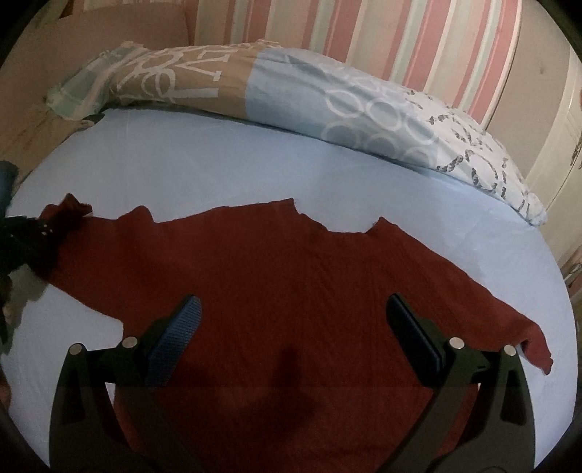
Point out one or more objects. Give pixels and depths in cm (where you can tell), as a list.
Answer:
- light blue bed sheet [218, 171]: 34.8 cm
- patterned pillow [255, 91]: 44.1 cm
- white door [560, 146]
- dark red knitted garment [284, 269]: 23.0 cm
- striped pink wall [400, 40]

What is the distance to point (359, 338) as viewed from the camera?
18.9cm

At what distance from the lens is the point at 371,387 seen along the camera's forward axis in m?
0.157

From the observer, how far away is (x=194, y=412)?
0.124 meters

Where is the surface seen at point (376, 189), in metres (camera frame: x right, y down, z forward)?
(0.160, -0.082, 0.394)

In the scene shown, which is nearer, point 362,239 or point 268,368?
point 268,368

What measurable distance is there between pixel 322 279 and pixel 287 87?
437mm

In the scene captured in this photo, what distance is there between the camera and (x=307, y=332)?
188 mm

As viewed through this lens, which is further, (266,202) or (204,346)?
(266,202)

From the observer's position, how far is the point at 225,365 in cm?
15.6

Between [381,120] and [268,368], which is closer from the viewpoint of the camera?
[268,368]

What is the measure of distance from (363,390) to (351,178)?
1.143ft

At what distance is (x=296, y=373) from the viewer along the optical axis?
161 mm

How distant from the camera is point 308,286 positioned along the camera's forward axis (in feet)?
0.726

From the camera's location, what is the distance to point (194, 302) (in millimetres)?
98

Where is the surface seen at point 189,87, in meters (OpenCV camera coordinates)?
(-0.259, -0.373, 0.446)

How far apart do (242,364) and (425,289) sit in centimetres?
21.9

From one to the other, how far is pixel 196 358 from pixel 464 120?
113.0 centimetres
